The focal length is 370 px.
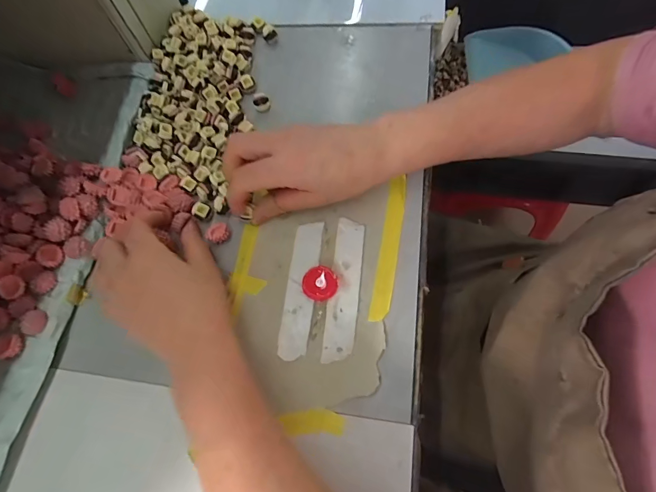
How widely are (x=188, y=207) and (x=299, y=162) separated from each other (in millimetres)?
126

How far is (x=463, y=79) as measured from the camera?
2.440 feet

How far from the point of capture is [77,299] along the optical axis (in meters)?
0.32

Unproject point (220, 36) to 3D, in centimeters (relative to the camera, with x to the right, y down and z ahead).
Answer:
(-11.5, -22.5, 40.3)

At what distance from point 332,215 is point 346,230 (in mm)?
20

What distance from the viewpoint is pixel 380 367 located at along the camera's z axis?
10.89 inches

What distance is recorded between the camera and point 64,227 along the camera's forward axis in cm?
32.0

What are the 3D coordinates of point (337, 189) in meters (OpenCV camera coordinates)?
(0.008, -0.045, 0.301)

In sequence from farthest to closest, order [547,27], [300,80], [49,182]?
[547,27] → [300,80] → [49,182]

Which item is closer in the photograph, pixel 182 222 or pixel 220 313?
pixel 220 313

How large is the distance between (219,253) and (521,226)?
706 millimetres

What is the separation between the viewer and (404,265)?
0.31 m

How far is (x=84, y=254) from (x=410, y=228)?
0.29 m

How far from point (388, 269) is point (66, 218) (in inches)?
11.00

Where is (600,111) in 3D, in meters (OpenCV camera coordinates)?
(0.220, -0.108, 0.302)

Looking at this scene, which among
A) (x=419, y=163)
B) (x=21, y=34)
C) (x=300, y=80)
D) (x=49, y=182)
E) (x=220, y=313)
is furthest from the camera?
(x=21, y=34)

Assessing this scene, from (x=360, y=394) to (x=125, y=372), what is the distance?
187 mm

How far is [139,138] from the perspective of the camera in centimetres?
38.2

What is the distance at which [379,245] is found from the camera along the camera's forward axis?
1.024ft

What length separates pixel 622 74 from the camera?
0.912ft

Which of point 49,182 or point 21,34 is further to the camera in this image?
point 21,34

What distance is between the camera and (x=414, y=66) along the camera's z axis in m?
0.39

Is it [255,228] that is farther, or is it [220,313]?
[255,228]
